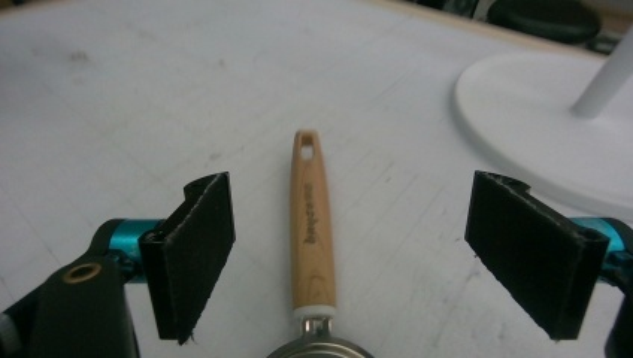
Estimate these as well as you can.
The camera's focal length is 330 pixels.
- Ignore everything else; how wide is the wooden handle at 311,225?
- around 0.021 metres
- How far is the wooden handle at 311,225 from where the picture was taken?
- around 0.174 metres
